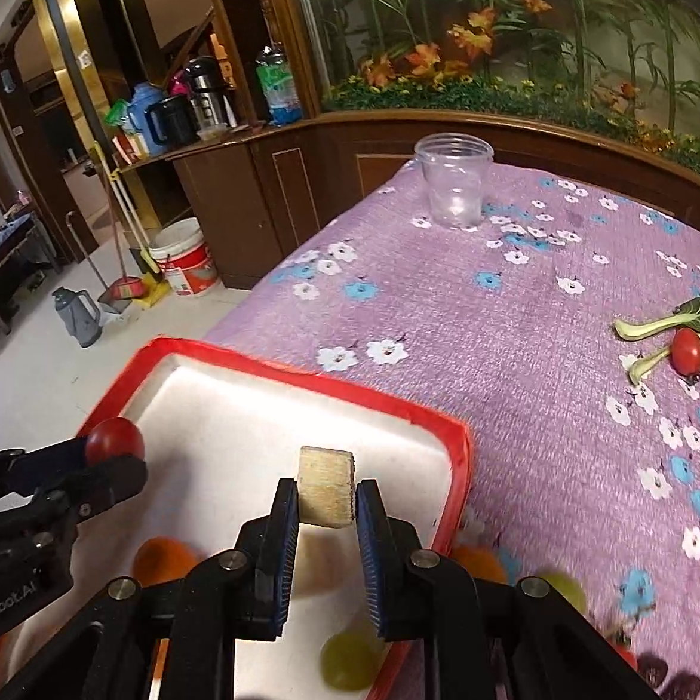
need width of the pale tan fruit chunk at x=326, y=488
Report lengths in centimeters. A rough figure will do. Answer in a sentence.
The estimated width of the pale tan fruit chunk at x=326, y=488 is 2 centimeters.
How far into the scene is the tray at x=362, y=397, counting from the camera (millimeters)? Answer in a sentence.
Relative to the camera, the tray at x=362, y=397 sits at a depth of 183 millimeters.
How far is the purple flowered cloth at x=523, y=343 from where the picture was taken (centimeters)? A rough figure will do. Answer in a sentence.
The purple flowered cloth at x=523, y=343 lies at roughly 22 centimeters from the camera.
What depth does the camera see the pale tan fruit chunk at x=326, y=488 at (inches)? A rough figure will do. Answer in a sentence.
The distance from the camera to the pale tan fruit chunk at x=326, y=488 is 4 inches.
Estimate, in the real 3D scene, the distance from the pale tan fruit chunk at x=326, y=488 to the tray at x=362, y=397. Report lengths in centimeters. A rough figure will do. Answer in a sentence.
The pale tan fruit chunk at x=326, y=488 and the tray at x=362, y=397 are 8 centimeters apart.
